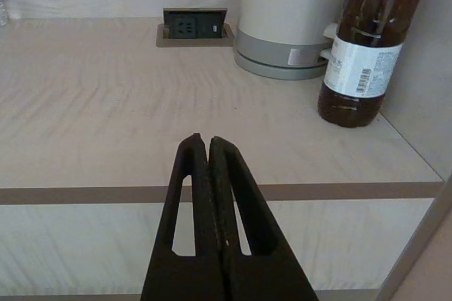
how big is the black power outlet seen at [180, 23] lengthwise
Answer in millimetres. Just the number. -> 102
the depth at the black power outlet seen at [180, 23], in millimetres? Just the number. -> 604
